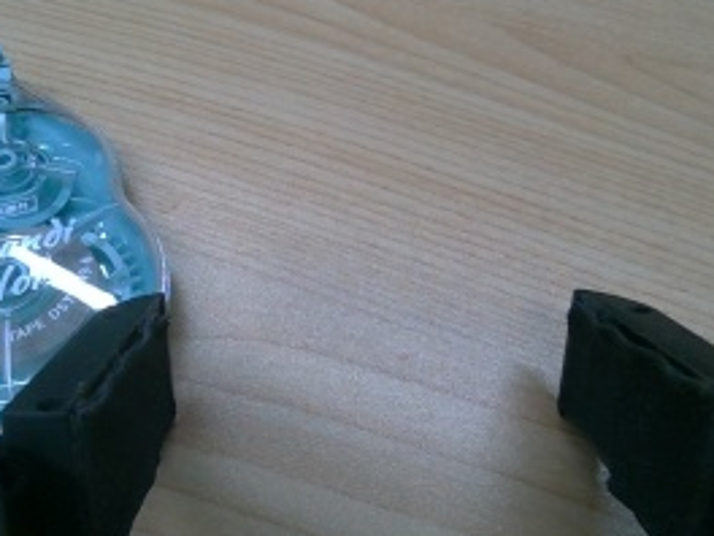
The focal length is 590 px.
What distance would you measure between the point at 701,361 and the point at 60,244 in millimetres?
100

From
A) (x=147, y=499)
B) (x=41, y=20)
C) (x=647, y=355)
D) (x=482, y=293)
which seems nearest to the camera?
(x=647, y=355)

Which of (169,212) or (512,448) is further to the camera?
(169,212)

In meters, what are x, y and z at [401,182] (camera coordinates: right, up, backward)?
(0.010, 0.019, -0.134)

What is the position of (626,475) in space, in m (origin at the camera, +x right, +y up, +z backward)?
(0.036, -0.028, -0.080)

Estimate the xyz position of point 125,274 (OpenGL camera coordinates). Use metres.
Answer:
(-0.043, -0.001, -0.106)

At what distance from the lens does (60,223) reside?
10.6 centimetres

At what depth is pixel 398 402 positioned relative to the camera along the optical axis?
108mm

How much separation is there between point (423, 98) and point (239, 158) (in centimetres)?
4.8

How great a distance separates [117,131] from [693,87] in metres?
0.14

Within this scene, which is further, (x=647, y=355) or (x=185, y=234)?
(x=185, y=234)

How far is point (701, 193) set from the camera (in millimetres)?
138

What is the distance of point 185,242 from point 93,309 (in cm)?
2.8

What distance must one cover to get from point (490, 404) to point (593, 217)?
0.05 meters

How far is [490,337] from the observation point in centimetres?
11.6

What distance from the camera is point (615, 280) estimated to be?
0.12 m

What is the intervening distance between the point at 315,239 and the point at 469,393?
4.4 centimetres

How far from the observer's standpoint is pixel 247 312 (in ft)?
0.38

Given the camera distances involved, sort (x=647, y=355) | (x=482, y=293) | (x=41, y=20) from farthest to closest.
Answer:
(x=41, y=20) → (x=482, y=293) → (x=647, y=355)

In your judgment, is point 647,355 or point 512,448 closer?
point 647,355

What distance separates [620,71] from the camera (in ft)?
0.52

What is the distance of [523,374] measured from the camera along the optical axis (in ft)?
0.37

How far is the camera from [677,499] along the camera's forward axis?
7.0 centimetres
